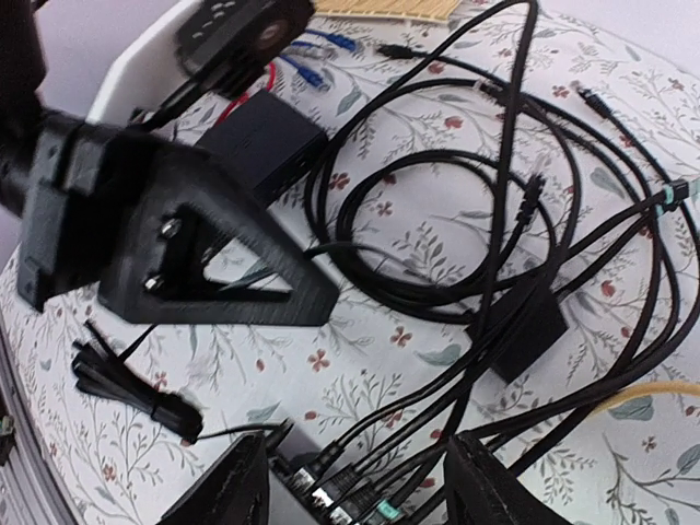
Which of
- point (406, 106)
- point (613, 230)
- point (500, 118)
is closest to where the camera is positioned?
point (613, 230)

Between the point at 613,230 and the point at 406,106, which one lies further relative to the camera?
the point at 406,106

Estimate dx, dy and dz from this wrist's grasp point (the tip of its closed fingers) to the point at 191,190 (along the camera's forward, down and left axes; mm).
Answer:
(20, -75, 54)

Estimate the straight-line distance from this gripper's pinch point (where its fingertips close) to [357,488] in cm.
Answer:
10.1

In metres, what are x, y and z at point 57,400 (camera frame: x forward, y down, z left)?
(0.273, 0.140, 0.293)

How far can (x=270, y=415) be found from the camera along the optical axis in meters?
0.23

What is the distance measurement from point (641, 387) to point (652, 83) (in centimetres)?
28.5

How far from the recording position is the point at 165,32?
103 mm

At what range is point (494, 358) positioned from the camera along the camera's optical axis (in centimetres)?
17.8

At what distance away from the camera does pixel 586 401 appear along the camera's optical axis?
14.2 cm

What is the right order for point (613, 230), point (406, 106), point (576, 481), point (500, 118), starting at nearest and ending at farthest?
point (576, 481), point (613, 230), point (500, 118), point (406, 106)

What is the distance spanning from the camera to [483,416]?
7.71 inches

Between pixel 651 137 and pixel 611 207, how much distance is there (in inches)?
3.68

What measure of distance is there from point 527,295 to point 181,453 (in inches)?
9.97

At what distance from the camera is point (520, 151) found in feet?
0.84

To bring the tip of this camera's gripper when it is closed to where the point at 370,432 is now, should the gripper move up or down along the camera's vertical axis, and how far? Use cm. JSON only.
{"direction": "down", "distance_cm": 5.1}

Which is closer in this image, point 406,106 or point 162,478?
point 162,478

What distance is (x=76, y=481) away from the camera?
0.769 ft

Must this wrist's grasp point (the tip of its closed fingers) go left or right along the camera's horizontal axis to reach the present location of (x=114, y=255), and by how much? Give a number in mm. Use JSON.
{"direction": "left", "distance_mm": 89}

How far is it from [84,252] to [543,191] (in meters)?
0.27

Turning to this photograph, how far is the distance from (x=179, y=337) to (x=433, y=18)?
14.34 inches

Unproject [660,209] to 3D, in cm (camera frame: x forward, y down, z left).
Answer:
(19.6, -3.5, -21.4)

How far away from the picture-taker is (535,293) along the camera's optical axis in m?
0.18

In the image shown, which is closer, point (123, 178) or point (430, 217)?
point (123, 178)

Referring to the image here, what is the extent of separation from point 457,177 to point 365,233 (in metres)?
0.08

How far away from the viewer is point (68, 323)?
0.30m

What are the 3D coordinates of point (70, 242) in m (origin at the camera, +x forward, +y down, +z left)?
(0.098, -0.006, 0.092)
